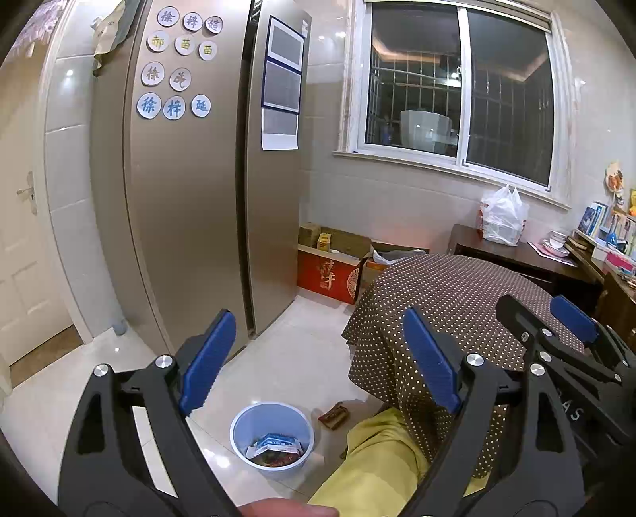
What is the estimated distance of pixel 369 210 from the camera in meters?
1.53

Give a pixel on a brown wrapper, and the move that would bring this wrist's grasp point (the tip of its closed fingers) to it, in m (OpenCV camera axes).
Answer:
[334,414], offset (0.058, 0.619, 0.657)

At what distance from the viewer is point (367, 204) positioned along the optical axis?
4.990 feet

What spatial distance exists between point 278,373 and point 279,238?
65.0cm

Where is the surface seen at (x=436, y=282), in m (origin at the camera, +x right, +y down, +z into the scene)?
(0.268, 0.085, 0.517)

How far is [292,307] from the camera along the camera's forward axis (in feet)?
4.85

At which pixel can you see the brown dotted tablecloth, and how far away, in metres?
[457, 302], 0.442 metres

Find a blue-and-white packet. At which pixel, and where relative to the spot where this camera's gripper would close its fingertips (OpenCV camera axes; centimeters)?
(276, 444), offset (-13.6, 60.0, 45.8)

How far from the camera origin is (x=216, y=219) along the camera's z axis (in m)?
0.80

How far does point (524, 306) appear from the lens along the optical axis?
0.325 feet

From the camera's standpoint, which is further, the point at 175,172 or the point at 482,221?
the point at 482,221

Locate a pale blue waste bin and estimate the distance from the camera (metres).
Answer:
(239,428), 0.553 metres

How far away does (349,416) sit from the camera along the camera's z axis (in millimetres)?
809

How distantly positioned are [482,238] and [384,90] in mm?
1136

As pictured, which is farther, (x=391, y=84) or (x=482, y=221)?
(x=391, y=84)

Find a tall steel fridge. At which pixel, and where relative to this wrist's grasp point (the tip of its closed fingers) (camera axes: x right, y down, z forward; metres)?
(191, 199), offset (-0.399, -0.179, 0.553)

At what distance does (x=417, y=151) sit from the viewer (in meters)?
1.41

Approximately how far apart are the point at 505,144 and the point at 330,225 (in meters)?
1.30

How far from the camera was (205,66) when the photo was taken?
1.798 feet

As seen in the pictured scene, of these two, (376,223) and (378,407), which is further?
(376,223)

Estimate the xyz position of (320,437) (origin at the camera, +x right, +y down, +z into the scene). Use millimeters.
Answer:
(3, 716, 712)

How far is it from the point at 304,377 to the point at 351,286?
66.8cm
